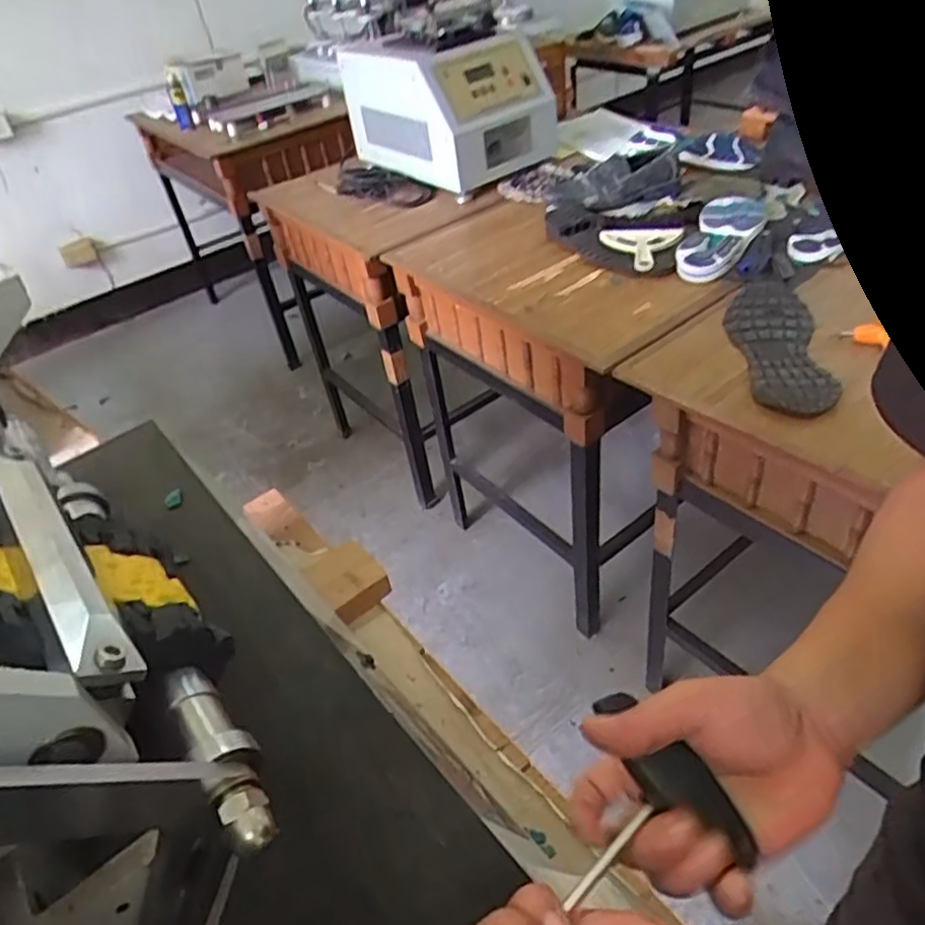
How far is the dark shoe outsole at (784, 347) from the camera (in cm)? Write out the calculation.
Edge pixels: (751, 281), (808, 417)
True size ≈ 20.0 cm
Apparent size = √((808 − 751)² + (417 − 281)²) = 147 px
Focal length ≈ 680 px
Distance from the camera = focal length × true size ÷ apparent size = 680 × 20.0 ÷ 147 = 92.5 cm
